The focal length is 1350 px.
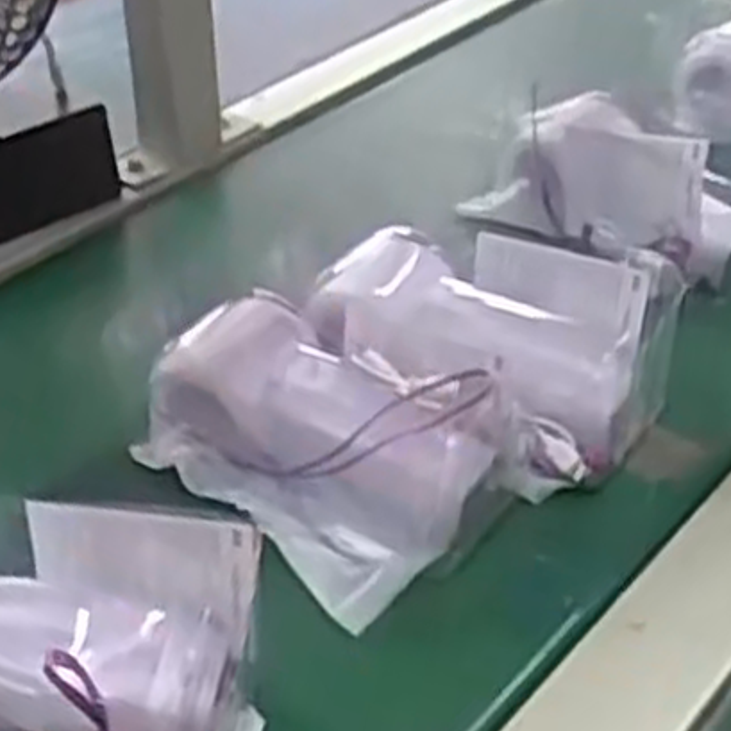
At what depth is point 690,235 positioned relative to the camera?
708 millimetres

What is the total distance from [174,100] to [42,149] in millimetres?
111

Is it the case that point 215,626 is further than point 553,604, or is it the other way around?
point 553,604

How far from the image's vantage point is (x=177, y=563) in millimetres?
480

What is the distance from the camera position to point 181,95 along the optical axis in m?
0.849

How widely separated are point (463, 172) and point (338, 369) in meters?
0.359

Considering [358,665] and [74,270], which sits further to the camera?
[74,270]

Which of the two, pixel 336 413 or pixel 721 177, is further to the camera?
pixel 721 177

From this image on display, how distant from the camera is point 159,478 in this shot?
0.592 metres

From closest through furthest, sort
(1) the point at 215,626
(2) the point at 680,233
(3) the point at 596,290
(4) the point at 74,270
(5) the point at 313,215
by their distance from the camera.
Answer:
(1) the point at 215,626 < (3) the point at 596,290 < (2) the point at 680,233 < (4) the point at 74,270 < (5) the point at 313,215

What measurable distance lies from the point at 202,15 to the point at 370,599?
1.384 ft

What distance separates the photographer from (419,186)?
910mm

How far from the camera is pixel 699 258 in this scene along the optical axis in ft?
2.305

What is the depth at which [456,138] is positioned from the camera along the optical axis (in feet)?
3.034

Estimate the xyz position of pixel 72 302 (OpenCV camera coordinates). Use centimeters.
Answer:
(-17.8, -3.8, 81.1)

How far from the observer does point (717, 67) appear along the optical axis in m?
0.852

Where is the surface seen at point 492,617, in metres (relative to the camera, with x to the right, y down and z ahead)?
(0.048, 0.096, 0.524)

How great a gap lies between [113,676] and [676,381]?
0.398 m

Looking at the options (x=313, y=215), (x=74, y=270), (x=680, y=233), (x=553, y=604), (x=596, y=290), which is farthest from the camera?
(x=313, y=215)

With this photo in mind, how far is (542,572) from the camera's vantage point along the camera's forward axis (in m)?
0.538

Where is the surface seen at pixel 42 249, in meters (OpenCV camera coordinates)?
(-0.192, -0.069, 0.792)

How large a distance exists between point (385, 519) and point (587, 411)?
0.338 ft

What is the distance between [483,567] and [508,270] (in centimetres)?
15.3
